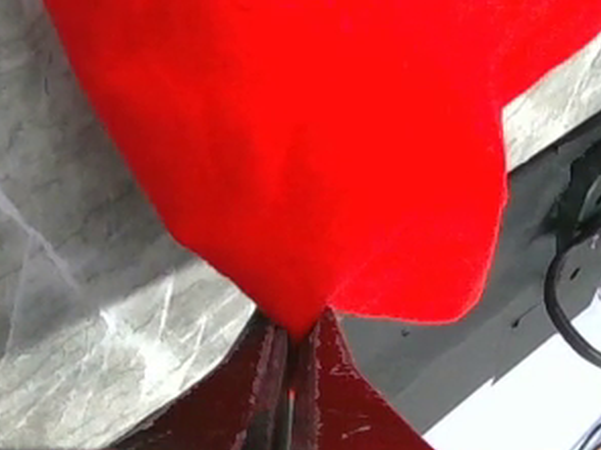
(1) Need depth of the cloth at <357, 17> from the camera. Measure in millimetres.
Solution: 131 mm
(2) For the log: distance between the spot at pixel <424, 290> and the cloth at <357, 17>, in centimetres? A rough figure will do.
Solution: 6 cm
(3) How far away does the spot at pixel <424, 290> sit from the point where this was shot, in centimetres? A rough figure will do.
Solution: 17 cm
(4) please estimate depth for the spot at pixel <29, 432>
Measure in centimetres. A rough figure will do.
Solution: 16 cm
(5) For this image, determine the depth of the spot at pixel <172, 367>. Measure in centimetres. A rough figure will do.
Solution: 18 cm
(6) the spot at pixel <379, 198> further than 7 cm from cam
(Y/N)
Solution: Y
